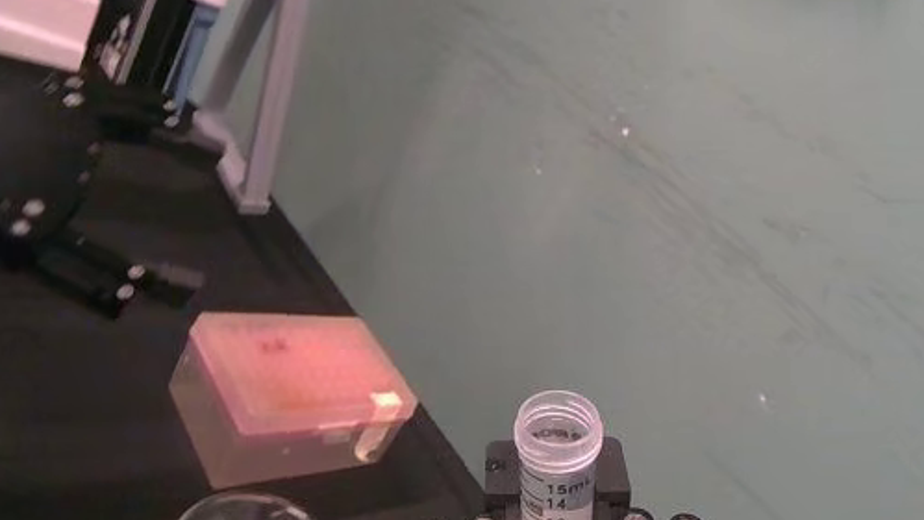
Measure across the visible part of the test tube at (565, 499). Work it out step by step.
Real size: about 1.4 cm
Edges: (522, 501), (592, 498)
Apparent size = sqrt((592 - 522)^2 + (501 - 498)^2) = 70 px
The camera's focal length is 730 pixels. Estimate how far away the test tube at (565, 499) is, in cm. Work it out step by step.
Depth = focal length * real size / apparent size = 730 * 1.4 / 70 = 14.6 cm
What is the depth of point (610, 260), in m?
0.854
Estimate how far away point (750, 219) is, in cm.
75.8
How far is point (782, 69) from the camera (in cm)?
75.3
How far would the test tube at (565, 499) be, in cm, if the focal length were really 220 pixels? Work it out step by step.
Depth = focal length * real size / apparent size = 220 * 1.4 / 70 = 4.4 cm
